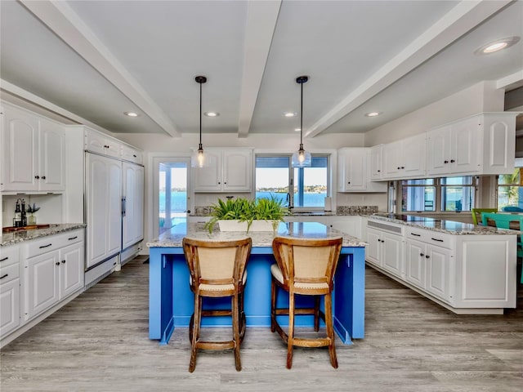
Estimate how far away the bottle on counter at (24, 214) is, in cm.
278.3
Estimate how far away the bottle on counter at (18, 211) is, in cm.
274.4
